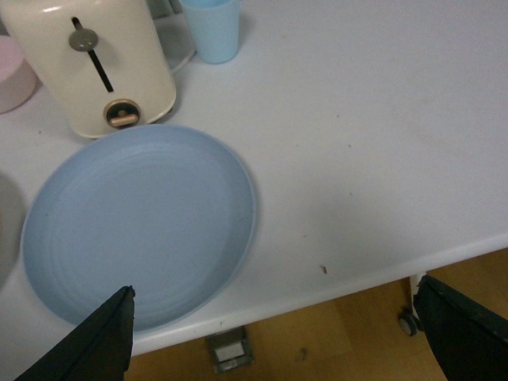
side shift to align with the blue plate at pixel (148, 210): 95 millimetres to the left.
side shift to align with the blue cup: 32 millimetres to the left.
fingers to the blue plate forward along the approach axis: 230 millimetres.
end effector to the blue cup axial: 400 millimetres.
